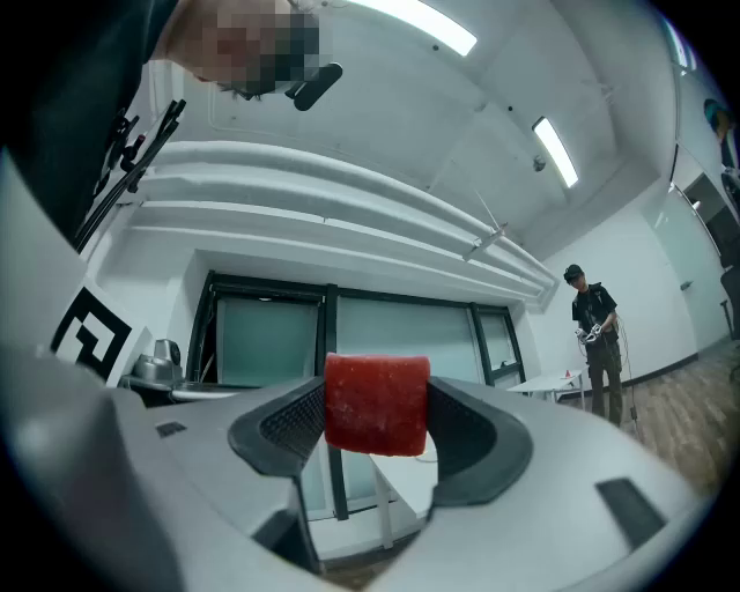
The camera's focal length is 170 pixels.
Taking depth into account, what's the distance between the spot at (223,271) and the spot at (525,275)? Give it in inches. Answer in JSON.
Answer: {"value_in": 126}
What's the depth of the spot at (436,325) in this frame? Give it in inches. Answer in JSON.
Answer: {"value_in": 68}
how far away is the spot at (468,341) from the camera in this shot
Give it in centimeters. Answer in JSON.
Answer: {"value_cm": 182}
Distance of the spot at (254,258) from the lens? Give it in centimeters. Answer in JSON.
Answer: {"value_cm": 94}
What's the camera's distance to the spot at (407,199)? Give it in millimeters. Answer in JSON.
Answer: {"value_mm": 896}
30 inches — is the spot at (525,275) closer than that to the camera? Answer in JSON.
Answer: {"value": false}
